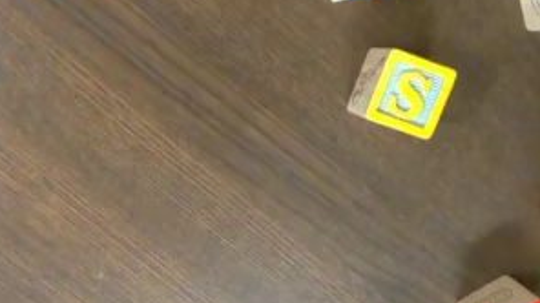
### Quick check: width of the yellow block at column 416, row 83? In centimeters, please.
2.9

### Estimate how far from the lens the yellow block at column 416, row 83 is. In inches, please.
9.5

